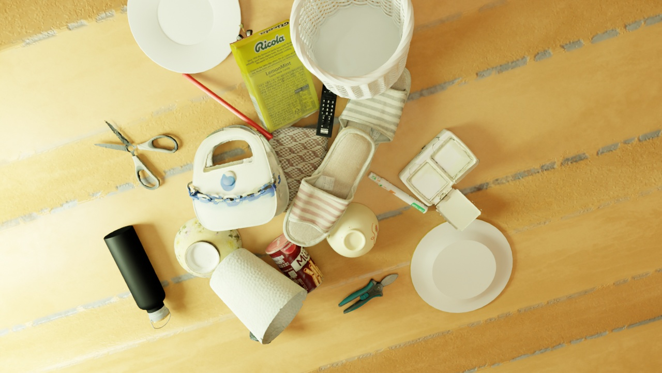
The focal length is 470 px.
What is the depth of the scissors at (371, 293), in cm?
105.7
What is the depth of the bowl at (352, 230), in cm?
98.6
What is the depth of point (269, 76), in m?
0.855
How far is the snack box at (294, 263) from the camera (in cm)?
100.1
